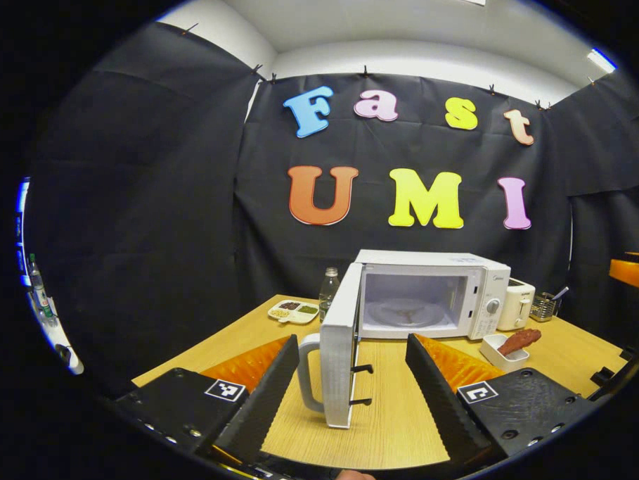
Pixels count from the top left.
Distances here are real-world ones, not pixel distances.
point-to-point distance the spot at pixel (474,302)–the spot at pixel (451,158): 81.1 centimetres
distance camera to the spot at pixel (519,290): 44.8 centimetres
measured depth of the spot at pixel (400,102): 93.4 centimetres
the spot at pixel (451,158) depth: 88.8 centimetres
which farther the spot at pixel (387,379) vs the spot at pixel (542,225): The spot at pixel (542,225)
